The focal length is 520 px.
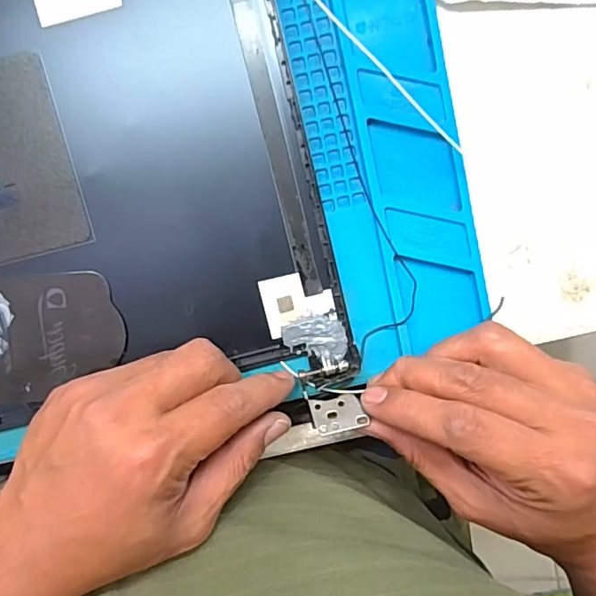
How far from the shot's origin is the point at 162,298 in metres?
0.275

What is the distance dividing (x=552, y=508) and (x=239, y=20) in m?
0.269

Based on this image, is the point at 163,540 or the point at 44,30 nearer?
the point at 163,540

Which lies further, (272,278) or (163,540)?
(272,278)

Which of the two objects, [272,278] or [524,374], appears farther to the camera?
[272,278]

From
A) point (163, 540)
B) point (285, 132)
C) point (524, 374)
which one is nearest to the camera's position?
point (163, 540)

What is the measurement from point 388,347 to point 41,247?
0.635ft

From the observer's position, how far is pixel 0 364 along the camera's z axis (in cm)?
26.4

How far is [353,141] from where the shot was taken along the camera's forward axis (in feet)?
0.931

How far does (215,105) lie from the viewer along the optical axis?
0.887 ft

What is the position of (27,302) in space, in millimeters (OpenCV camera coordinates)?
(-146, 3, 266)

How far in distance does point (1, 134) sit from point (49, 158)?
0.087 feet

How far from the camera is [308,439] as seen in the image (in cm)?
31.1

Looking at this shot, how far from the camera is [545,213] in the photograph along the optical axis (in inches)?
11.77

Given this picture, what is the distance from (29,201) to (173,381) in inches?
5.06

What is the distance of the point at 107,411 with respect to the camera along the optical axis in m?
0.202

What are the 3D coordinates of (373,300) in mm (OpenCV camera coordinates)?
(40, 2, 288)

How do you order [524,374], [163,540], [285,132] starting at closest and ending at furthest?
[163,540] < [524,374] < [285,132]

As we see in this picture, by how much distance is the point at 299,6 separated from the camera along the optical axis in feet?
0.919

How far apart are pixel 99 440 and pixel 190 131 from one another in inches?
6.36

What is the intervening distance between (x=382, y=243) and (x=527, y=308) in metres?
0.087

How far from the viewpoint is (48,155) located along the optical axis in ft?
0.857

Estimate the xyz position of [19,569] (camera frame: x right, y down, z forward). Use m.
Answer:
(-0.119, 0.116, 0.204)
